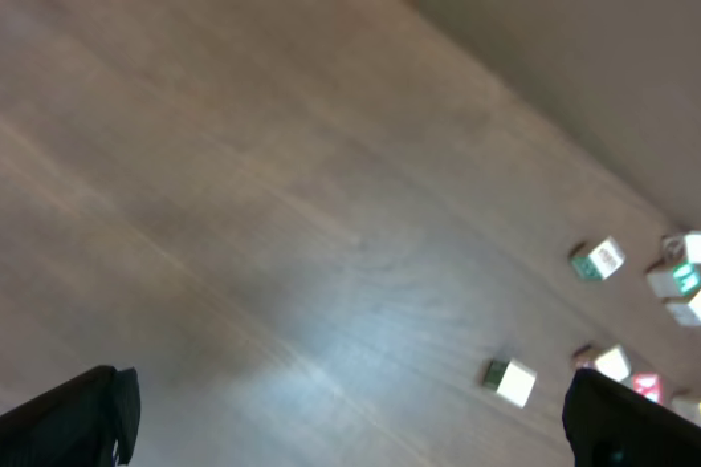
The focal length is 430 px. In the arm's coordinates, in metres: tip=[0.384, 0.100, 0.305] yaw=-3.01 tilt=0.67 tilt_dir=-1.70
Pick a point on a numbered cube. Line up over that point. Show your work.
Numbered cube: at (596, 260)
Spot straight below the gripper: (266, 338)
Gap right in the picture ≈ 0.330 m
Gap up in the picture ≈ 0.080 m
Picture right, in the arm's axes = (cos(yaw), sin(yaw)) = (cos(-3.01), sin(-3.01)) = (-0.991, -0.131)
Picture up, in the arm's axes = (-sin(yaw), cos(yaw)) = (0.131, -0.991)
Move = gap right × picture right + gap up × picture up = 0.330 × (-0.991, -0.131) + 0.080 × (0.131, -0.991) = (-0.317, -0.123) m
Goal = tip + move = (0.384, 0.100) + (-0.317, -0.123) = (0.067, -0.023) m
Distance to move = √((-0.317)² + (-0.123)²) = 0.340 m
Lined up before the move (within 0.02 m)? 0.340 ≥ 0.02, so no
